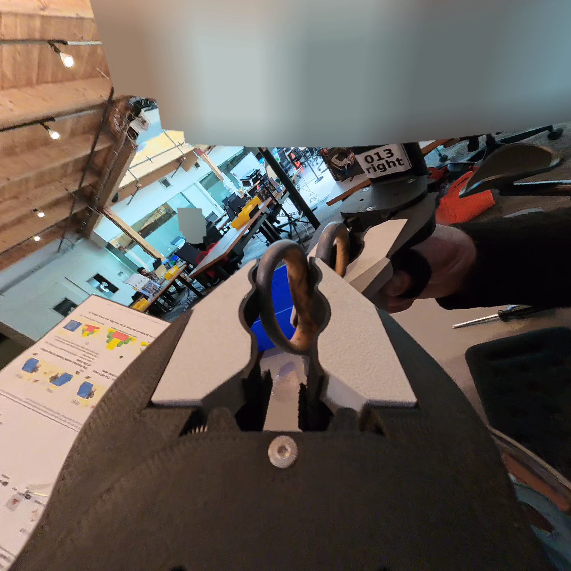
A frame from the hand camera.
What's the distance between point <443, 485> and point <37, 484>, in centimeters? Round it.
~57 centimeters
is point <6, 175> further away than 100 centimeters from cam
yes
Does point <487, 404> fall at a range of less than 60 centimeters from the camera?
yes
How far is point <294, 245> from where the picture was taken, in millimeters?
It's 119 millimeters away.
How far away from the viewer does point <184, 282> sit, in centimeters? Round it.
About 471 centimeters.
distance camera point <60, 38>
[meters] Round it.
Depth: 2.63 meters.
